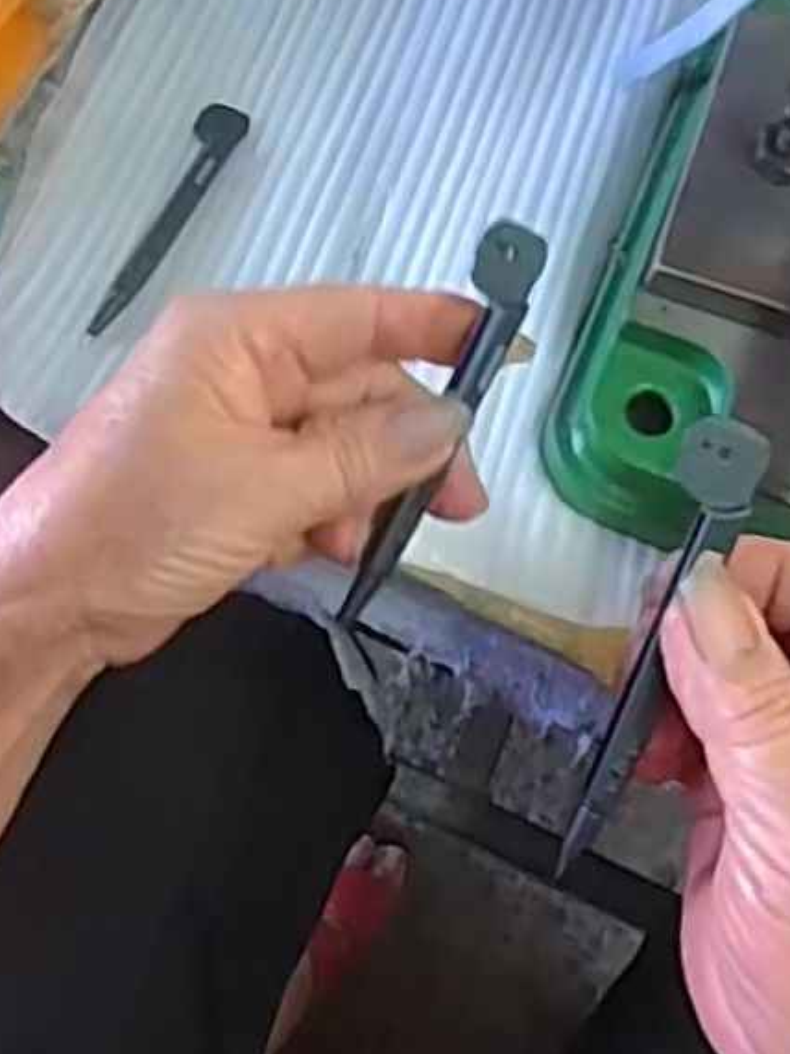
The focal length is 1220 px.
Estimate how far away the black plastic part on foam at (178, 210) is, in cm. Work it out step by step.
Opposite edges: (234, 107), (85, 329)
Actual size: about 8.6 cm
Size in pixels = sqrt((234 - 85)^2 + (329 - 107)^2) = 267 px
Depth = focal length * actual size / size in pixels = 1220 * 8.6 / 267 = 39.3 cm
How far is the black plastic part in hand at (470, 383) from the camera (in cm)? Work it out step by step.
Opposite edges: (509, 218), (349, 630)
Actual size: about 10.0 cm
Size in pixels = sqrt((509 - 349)^2 + (630 - 218)^2) = 442 px
Depth = focal length * actual size / size in pixels = 1220 * 10.0 / 442 = 27.6 cm
